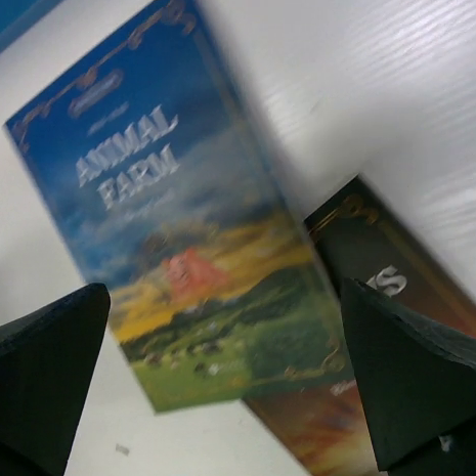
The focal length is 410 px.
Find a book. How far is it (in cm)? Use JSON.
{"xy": [140, 148], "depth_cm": 22.8}
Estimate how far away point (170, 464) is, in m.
0.304
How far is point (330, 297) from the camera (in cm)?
21.1
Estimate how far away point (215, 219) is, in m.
0.225
